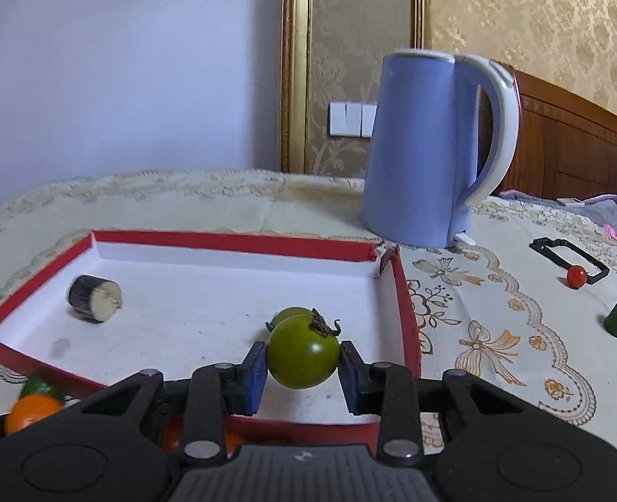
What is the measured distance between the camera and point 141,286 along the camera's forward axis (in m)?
0.287

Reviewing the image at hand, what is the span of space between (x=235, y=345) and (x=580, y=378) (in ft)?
0.899

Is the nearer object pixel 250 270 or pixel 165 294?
pixel 165 294

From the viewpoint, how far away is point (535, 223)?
0.496 meters

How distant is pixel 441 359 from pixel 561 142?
112.5 cm

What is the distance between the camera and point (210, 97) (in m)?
0.875

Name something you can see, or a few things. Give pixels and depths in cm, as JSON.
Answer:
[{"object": "red box", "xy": [234, 240], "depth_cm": 31.4}, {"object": "green tomato", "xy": [302, 352], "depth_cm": 12.8}, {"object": "small red tomato", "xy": [577, 276], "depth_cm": 30.6}, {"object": "blue kettle", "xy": [424, 148], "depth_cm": 34.8}]

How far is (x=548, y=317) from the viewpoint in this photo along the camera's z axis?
10.31 inches

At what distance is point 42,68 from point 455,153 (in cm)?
121.5

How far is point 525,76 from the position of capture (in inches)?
32.76

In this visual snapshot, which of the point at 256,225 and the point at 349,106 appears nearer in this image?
the point at 256,225

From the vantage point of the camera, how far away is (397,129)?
35.8cm

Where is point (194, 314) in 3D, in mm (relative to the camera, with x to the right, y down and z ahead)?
(-91, 50, 257)

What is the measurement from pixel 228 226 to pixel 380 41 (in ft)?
2.332

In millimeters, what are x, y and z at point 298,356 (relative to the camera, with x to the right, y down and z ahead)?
(-4, 41, 128)

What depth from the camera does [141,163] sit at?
92.3 centimetres

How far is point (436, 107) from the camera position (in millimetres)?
329

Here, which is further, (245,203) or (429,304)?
(245,203)
